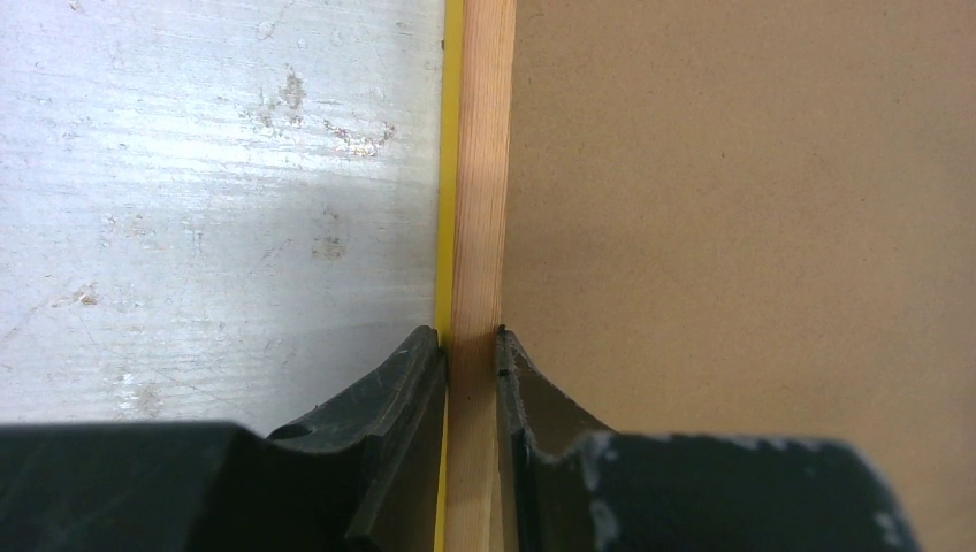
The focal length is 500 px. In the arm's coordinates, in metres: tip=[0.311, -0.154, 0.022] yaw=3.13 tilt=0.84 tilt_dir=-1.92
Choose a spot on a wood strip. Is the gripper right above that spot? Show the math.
Wood strip: pixel (475, 457)
Going straight down, the gripper lands at: (468, 338)
Offset right in the image ≈ 0.001 m
Offset up in the image ≈ -0.036 m
Image right, in the arm's axes = (cos(yaw), sin(yaw)) = (cos(3.13), sin(3.13)) = (-1.000, 0.012)
Image up, in the arm's axes = (-sin(yaw), cos(yaw)) = (-0.012, -1.000)
Move = offset right × image right + offset up × image up = 0.001 × (-1.000, 0.012) + (-0.036) × (-0.012, -1.000) = (-0.001, 0.036) m
New position = tip + move = (0.311, -0.154) + (-0.001, 0.036) = (0.310, -0.118) m
Length of the move = √((-0.001)² + 0.036²) = 0.036 m
Lined up (within 0.02 m)? 0.036 ≥ 0.02, so no
